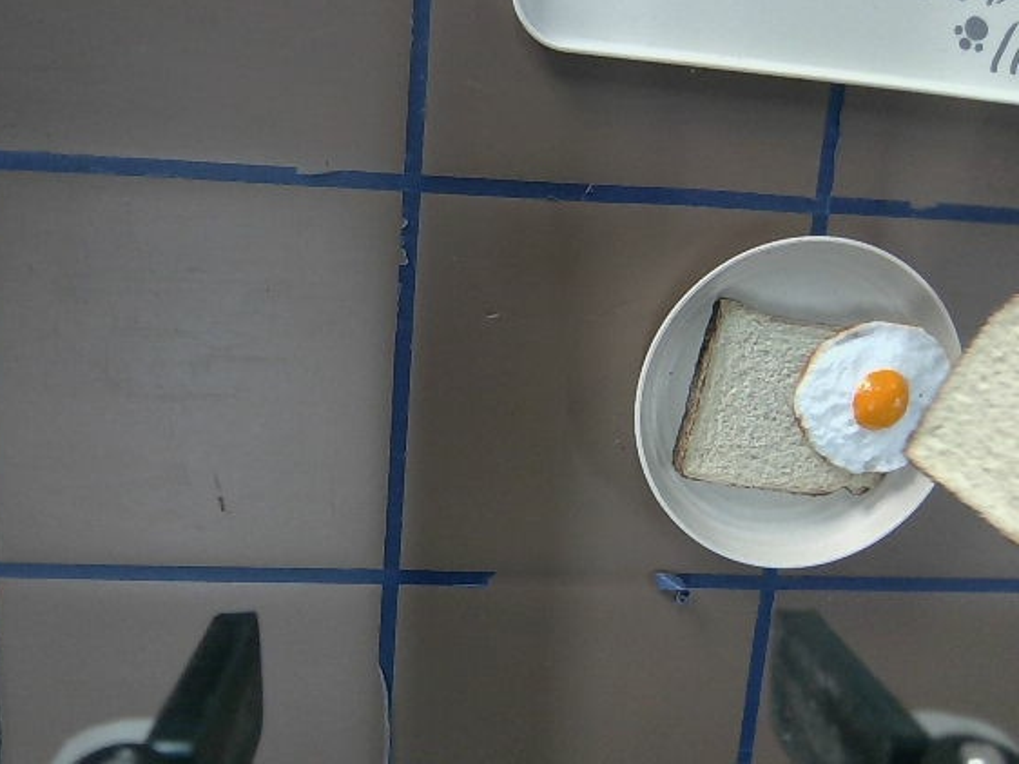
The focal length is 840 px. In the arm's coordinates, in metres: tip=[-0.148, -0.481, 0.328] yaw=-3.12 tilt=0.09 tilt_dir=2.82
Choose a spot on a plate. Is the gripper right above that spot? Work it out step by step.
Plate: at (840, 282)
Spot straight below the gripper: (422, 349)
Offset right in the picture ≈ 0.245 m
Offset up in the picture ≈ 0.035 m
Picture right, in the arm's axes = (cos(yaw), sin(yaw)) = (cos(-3.12), sin(-3.12)) = (-1.000, -0.022)
Picture up, in the arm's axes = (-sin(yaw), cos(yaw)) = (0.022, -1.000)
Move = offset right × picture right + offset up × picture up = 0.245 × (-1.000, -0.022) + 0.035 × (0.022, -1.000) = (-0.244, -0.040) m
New position = tip + move = (-0.148, -0.481) + (-0.244, -0.040) = (-0.392, -0.521) m
Distance to move = √((-0.244)² + (-0.040)²) = 0.247 m
Lined up (within 0.02 m)? 0.247 ≥ 0.02, so no
